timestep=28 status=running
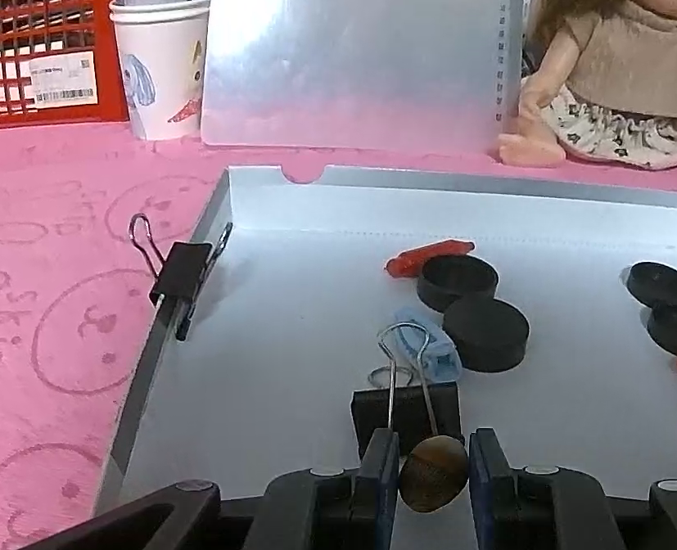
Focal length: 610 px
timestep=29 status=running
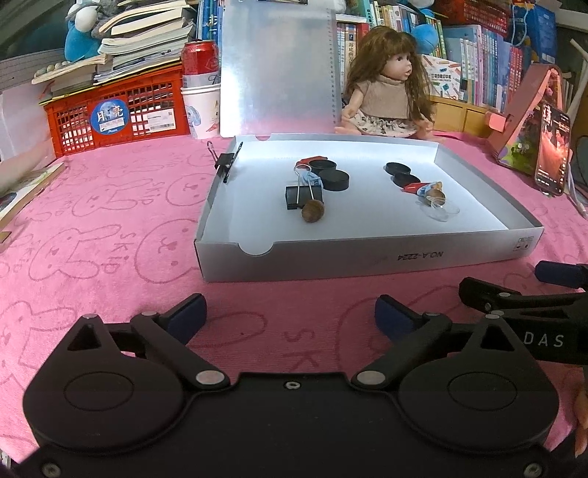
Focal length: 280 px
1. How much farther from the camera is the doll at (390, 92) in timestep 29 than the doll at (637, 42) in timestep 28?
6.6 cm
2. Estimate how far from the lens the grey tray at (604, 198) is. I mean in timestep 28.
about 29.2 cm
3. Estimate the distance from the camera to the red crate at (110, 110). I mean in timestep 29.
about 44.7 cm
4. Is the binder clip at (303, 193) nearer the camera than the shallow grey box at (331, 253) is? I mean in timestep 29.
no
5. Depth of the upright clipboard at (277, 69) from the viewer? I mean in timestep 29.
about 44.1 cm
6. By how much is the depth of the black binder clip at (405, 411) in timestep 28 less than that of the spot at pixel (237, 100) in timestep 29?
25.4 cm
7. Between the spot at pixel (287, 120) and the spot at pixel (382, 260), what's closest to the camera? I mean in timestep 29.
the spot at pixel (382, 260)
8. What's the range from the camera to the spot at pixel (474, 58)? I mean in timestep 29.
about 46.2 cm
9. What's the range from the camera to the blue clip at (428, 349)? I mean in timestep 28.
about 21.1 cm
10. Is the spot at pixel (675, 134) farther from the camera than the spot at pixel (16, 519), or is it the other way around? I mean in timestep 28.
the spot at pixel (675, 134)
